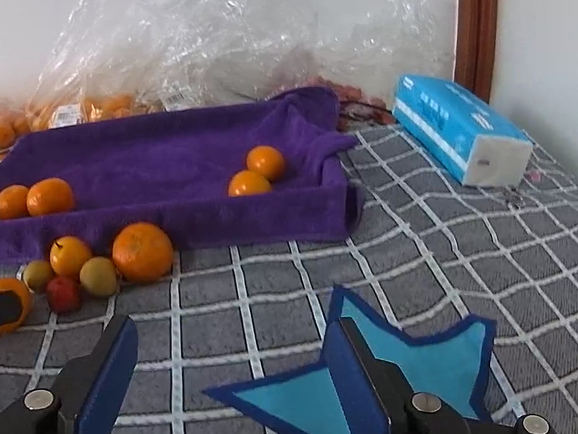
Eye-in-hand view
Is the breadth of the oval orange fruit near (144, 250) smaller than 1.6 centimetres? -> no
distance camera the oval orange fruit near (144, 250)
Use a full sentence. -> The depth of the oval orange fruit near (144, 250) is 25.6 centimetres.
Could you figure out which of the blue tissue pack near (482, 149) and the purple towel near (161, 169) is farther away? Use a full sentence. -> Of the two, the blue tissue pack near (482, 149) and the purple towel near (161, 169), the farther is the purple towel.
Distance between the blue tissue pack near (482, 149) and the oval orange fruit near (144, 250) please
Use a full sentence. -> The real-world distance between the blue tissue pack near (482, 149) and the oval orange fruit near (144, 250) is approximately 29.7 centimetres.
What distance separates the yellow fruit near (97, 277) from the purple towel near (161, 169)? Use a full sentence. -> Going straight from the yellow fruit near (97, 277) to the purple towel near (161, 169) covers 17.1 centimetres.
